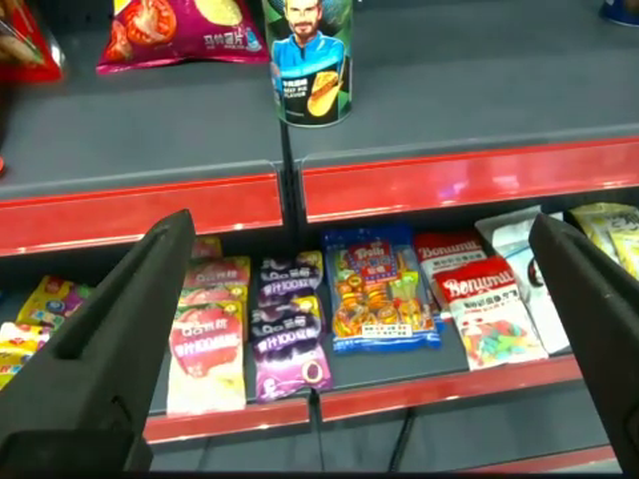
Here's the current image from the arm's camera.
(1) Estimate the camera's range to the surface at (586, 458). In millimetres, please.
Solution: 918 mm
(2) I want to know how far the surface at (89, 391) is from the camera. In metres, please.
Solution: 0.073 m
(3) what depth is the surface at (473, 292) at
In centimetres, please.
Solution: 67.9 cm
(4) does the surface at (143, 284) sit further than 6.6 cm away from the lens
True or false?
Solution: True
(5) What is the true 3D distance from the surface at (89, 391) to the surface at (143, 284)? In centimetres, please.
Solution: 3.1 cm
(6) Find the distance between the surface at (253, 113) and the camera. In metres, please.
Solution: 0.373 m
